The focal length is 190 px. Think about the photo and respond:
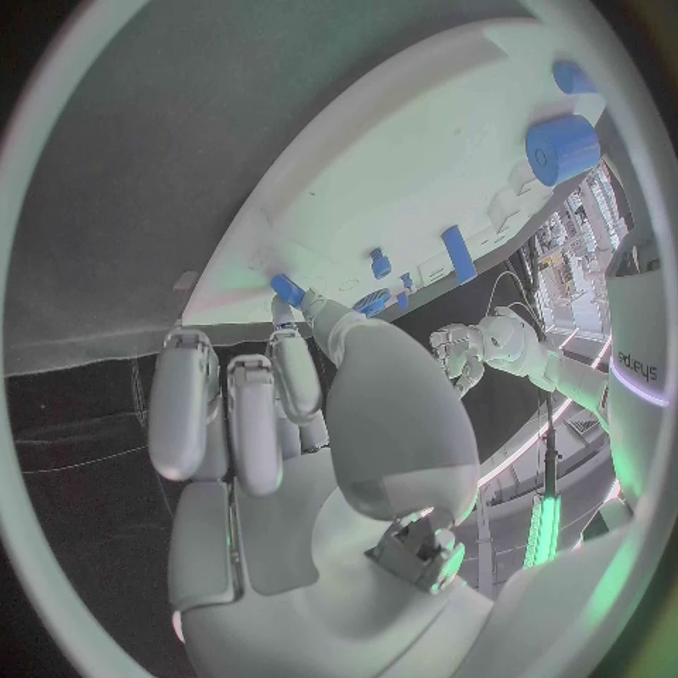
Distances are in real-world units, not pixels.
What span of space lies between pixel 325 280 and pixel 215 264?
0.105 meters

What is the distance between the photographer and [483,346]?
12.89 inches

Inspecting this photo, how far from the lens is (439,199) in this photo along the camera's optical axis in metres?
0.093

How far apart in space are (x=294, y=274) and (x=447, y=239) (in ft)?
0.427

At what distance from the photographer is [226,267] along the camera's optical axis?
10.1cm

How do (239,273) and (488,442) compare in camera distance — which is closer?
(239,273)

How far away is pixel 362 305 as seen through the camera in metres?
0.275

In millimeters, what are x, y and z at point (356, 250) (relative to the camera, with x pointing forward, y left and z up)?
(119, -16, 46)

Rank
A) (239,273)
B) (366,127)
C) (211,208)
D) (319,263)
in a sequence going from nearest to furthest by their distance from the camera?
(366,127) < (211,208) < (239,273) < (319,263)

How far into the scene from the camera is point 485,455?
3.224 feet

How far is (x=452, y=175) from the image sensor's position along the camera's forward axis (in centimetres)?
7.6

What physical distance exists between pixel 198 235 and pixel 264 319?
0.129 meters

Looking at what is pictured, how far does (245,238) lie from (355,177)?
0.060 meters

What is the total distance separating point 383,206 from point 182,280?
0.124 metres

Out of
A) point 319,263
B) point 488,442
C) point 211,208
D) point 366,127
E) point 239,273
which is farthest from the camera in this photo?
point 488,442

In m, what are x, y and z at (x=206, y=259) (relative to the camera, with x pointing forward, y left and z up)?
(0.095, 0.075, 0.038)

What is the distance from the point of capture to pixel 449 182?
0.265ft

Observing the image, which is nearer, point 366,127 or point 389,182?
point 366,127

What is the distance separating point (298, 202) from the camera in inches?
2.59

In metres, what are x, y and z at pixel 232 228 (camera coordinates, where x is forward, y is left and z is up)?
(0.082, 0.051, 0.045)

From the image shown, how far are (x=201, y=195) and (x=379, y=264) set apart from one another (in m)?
0.108

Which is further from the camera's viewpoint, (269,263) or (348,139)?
(269,263)

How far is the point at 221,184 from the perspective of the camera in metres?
0.062
